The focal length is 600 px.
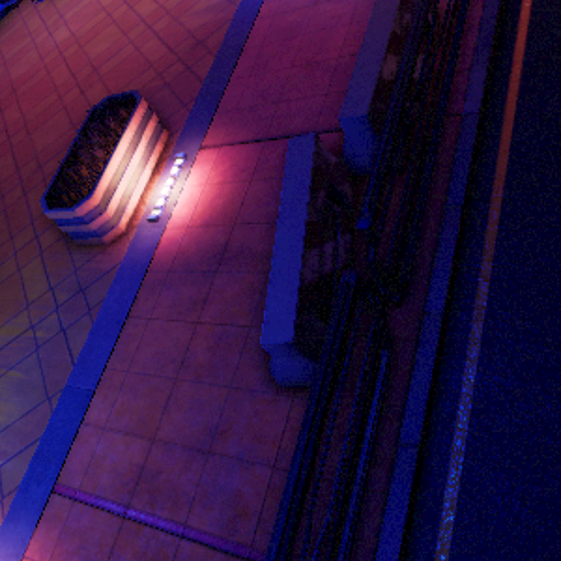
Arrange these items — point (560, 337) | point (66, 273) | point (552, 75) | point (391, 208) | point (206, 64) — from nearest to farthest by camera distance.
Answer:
point (560, 337), point (391, 208), point (552, 75), point (66, 273), point (206, 64)

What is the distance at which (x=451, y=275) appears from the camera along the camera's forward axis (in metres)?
5.97

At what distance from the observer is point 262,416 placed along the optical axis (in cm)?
580

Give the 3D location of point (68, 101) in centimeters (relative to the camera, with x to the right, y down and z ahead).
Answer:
(-415, -346, 1109)

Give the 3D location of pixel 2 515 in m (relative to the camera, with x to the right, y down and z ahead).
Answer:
(-3.12, 2.64, 6.24)

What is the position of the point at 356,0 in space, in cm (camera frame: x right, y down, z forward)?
(101, -404, 903)

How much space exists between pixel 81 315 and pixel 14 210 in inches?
132

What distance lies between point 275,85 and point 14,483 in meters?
6.32

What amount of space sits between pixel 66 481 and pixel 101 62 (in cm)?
841

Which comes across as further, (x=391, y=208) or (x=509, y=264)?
(x=391, y=208)

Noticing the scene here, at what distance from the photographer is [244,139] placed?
8.28m

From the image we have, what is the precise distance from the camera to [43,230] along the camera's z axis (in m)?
9.00

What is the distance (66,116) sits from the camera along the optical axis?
10780mm

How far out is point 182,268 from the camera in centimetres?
734

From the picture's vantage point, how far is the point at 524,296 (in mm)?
5777

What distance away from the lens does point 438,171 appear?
669cm

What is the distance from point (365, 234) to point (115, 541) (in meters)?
3.73

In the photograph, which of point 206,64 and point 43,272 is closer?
point 43,272

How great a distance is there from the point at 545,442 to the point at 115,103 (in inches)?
273

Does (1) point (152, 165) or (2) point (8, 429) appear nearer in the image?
(2) point (8, 429)

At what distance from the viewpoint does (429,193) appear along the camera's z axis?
6.57 m

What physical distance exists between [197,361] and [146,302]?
4.14 ft

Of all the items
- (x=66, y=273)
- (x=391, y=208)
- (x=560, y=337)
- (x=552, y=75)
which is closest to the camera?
(x=560, y=337)
